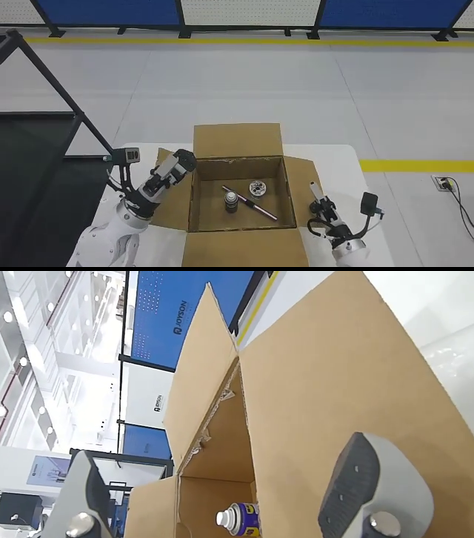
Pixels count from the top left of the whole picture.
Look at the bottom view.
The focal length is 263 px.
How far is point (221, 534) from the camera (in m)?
0.455
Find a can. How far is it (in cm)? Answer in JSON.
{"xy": [238, 517], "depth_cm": 34.4}
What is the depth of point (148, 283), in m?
2.064
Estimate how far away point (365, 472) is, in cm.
8.6
